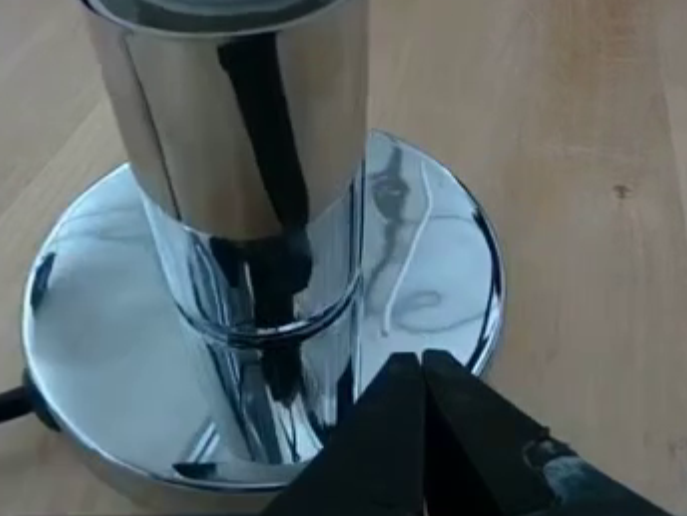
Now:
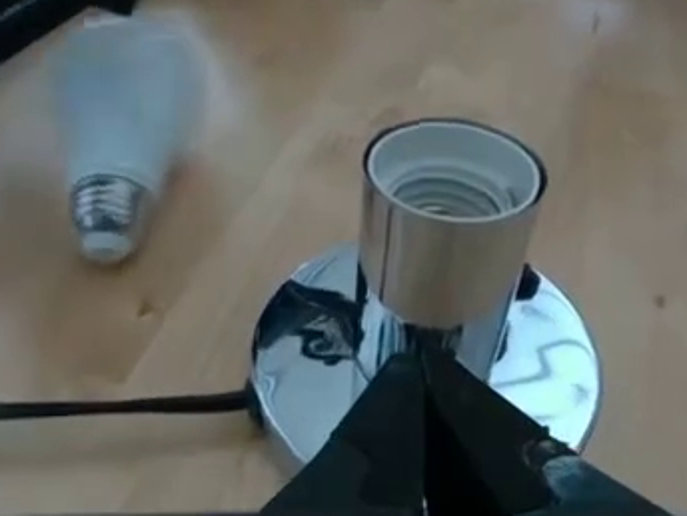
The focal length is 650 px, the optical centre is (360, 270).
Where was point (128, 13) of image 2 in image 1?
moved
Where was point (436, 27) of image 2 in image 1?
out of view
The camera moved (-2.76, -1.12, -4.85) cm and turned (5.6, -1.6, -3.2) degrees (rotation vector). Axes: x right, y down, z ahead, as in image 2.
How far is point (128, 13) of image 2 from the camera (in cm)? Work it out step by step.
Match in image 1: it moved, so can't triangulate
Depth ≈ 20.1 cm
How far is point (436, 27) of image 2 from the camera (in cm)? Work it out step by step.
Match in image 1: out of view, so can't triangulate
Depth ≈ 37.4 cm
